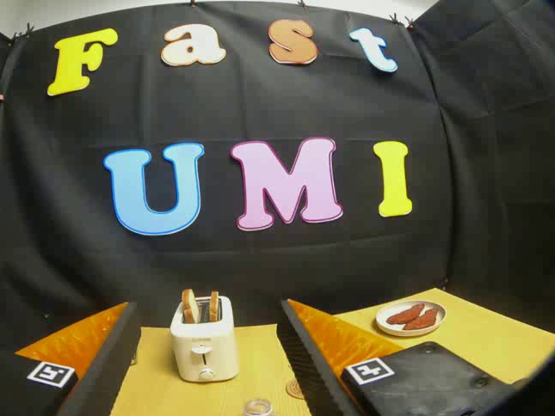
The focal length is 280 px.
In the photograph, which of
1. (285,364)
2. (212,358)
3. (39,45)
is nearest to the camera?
(212,358)

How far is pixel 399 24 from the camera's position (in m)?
1.140

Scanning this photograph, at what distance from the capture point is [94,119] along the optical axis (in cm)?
73.1

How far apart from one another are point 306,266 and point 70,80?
1115 mm

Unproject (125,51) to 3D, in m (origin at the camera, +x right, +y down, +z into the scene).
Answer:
(-0.528, -0.670, 0.772)

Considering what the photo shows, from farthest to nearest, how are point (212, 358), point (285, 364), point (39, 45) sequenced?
1. point (39, 45)
2. point (285, 364)
3. point (212, 358)

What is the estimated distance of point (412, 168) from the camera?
1.016 metres

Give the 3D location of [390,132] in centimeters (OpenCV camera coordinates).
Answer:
(45.1, -31.7, 100.2)

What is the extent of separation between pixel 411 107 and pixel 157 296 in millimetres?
1264

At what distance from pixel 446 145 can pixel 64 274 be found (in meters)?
1.599

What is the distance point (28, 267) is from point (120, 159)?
538 millimetres

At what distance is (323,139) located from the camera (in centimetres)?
91.8

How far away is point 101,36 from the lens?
0.751 metres

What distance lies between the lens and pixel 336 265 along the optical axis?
901 mm

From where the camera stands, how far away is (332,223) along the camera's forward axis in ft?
2.968

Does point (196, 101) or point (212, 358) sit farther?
point (196, 101)

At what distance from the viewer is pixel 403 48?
1.104m

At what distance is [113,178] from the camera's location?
2.423 ft

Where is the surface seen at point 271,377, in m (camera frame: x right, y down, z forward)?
(0.012, 0.400, 0.482)

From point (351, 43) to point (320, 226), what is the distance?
2.999 ft

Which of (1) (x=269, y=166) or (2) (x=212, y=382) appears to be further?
(1) (x=269, y=166)

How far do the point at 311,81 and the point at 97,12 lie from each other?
105.9 centimetres

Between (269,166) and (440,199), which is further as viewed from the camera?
(440,199)
